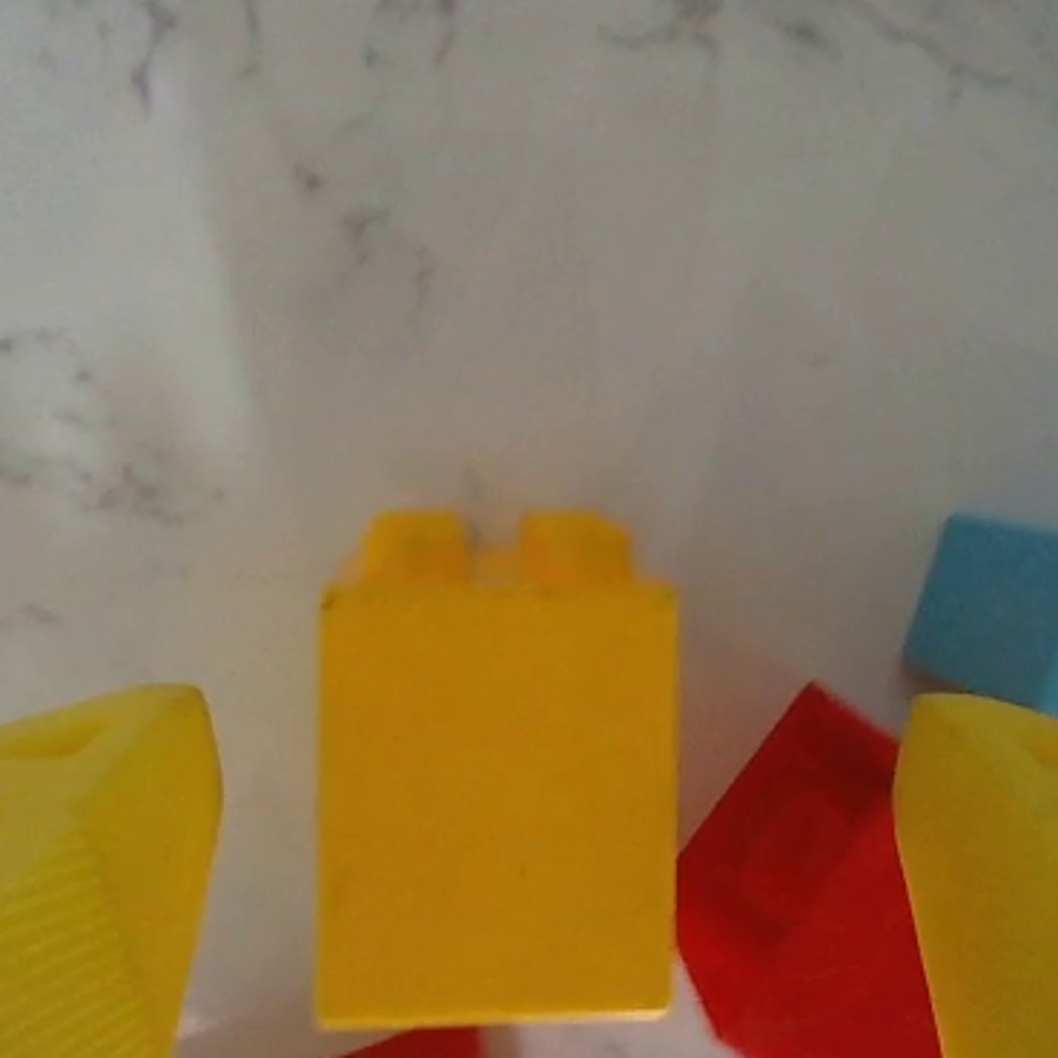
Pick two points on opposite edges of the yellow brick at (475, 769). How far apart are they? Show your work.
Actual size ≈ 3.2 cm
Edge pixels: (316, 769), (678, 769)
Size in pixels = 678 − 316 = 362 px
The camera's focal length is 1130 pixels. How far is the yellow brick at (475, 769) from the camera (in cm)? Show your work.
Depth = focal length × actual size / size in pixels = 1130 × 3.2 / 362 = 10.0 cm
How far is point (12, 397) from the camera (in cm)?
12.6
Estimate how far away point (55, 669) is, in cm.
12.5
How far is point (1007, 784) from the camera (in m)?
0.07
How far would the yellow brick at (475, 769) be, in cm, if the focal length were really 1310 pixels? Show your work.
Depth = focal length × actual size / size in pixels = 1310 × 3.2 / 362 = 11.6 cm
